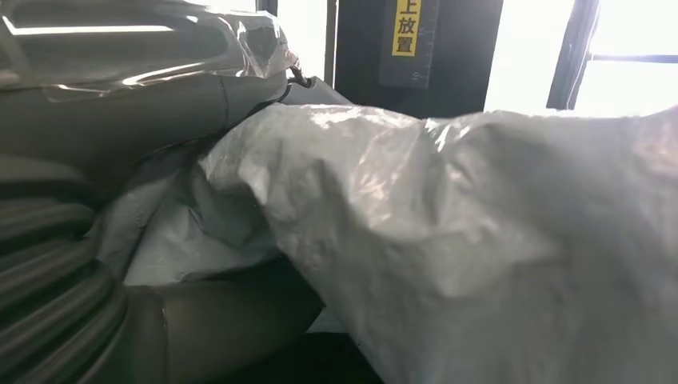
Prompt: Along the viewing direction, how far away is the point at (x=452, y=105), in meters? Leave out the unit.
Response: 0.290

